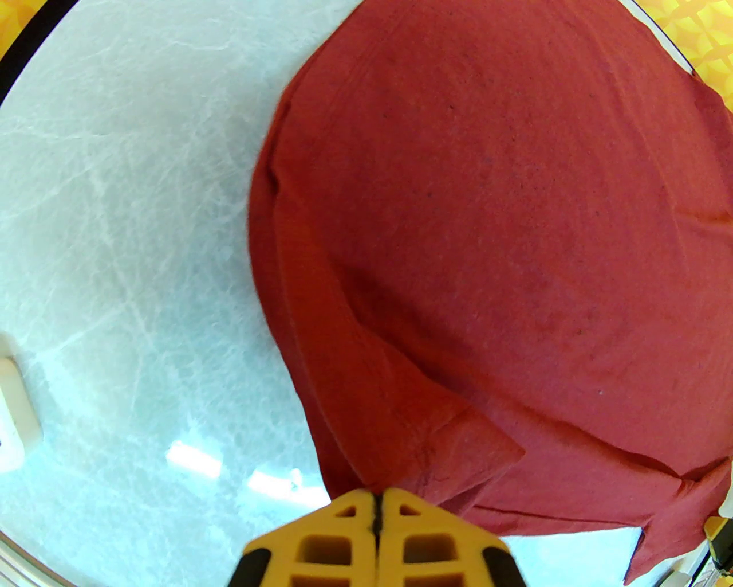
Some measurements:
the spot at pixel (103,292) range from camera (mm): 141
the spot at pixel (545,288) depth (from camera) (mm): 191
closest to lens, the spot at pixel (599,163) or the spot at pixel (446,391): spot at pixel (446,391)
